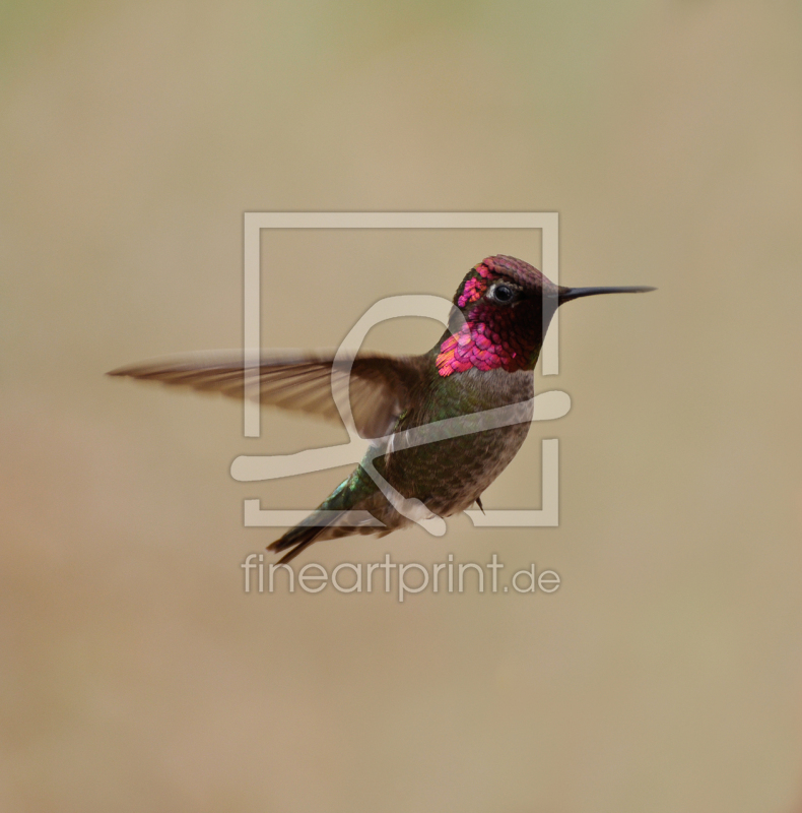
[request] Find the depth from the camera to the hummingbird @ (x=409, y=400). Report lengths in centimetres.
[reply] It's 24.1 centimetres away.
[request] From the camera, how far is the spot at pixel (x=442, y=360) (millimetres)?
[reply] 231 millimetres.
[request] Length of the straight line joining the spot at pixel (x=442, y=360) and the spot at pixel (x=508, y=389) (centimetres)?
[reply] They're about 1.5 centimetres apart.
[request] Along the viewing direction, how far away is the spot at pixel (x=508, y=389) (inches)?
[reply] Around 8.8 inches.
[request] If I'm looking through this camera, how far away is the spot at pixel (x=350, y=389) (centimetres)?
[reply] The camera is 24.0 centimetres from the spot at pixel (x=350, y=389).
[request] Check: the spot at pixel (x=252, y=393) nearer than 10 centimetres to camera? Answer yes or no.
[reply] no
